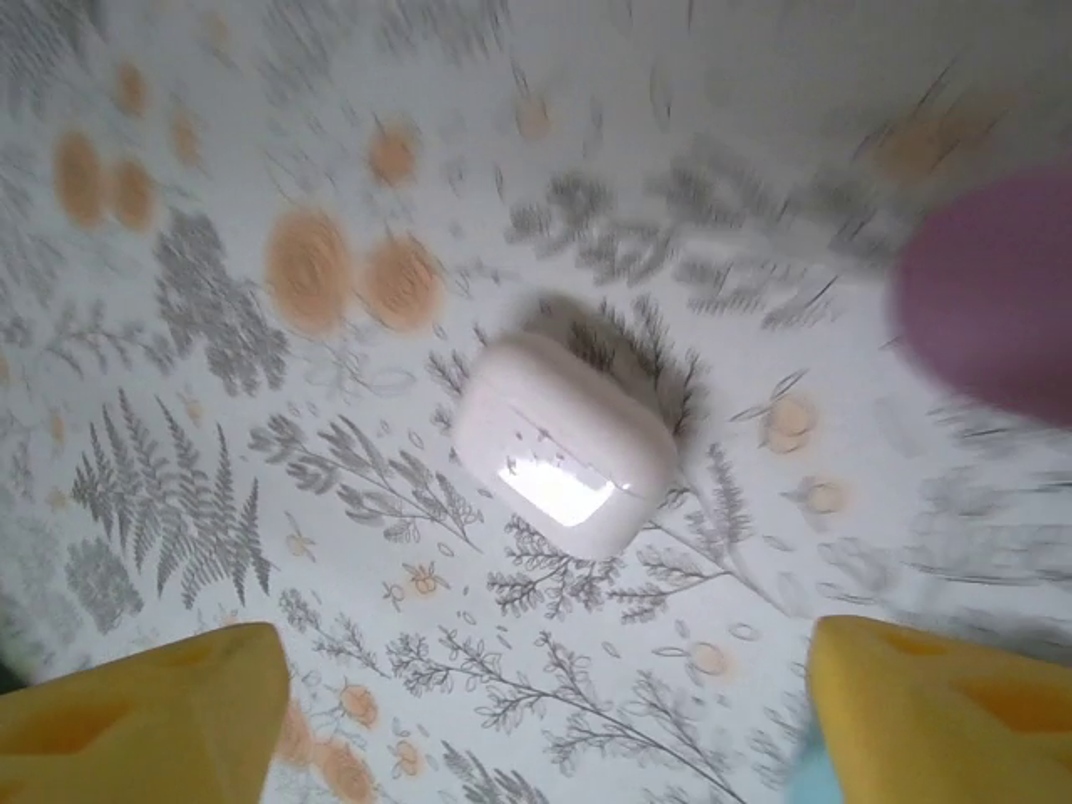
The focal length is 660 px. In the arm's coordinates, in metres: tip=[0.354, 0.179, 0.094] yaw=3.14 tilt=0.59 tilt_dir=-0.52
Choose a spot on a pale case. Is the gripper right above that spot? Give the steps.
Pale case: pixel (561, 444)
Where the gripper would land: (712, 496)
Error right in the image ~ -0.031 m
Error up in the image ~ 0.015 m
Image right, in the arm's axes = (cos(yaw), sin(yaw)) = (cos(3.14), sin(3.14)) = (-1.000, 0.002)
Image up, in the arm's axes = (-sin(yaw), cos(yaw)) = (-0.002, -1.000)
Move = error right * image right + error up * image up = -0.031 * (-1.000, 0.002) + 0.015 * (-0.002, -1.000) = (0.031, -0.015) m
New position = tip + move = (0.354, 0.179) + (0.031, -0.015) = (0.385, 0.164) m
Length of the move = sqrt(0.031**2 + (-0.015)**2) = 0.034 m
Lined up (within 0.02 m)? 0.034 >= 0.02, so no
